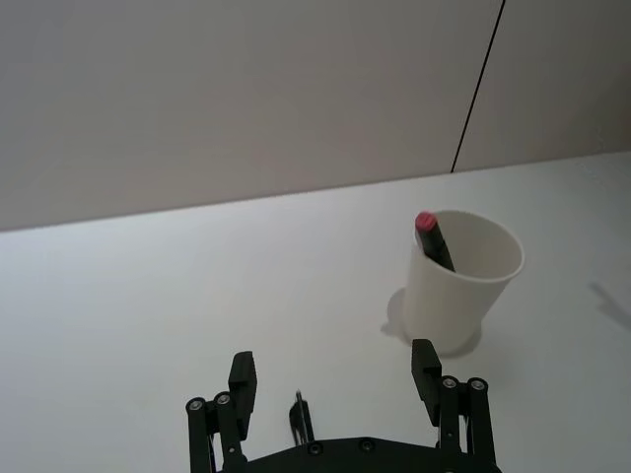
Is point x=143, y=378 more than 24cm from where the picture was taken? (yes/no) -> Yes
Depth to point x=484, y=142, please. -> 59.2cm
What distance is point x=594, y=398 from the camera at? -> 33.7cm
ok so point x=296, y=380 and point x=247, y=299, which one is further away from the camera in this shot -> Point x=247, y=299
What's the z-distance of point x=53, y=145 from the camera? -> 38.9cm
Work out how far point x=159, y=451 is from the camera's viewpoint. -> 27.8cm
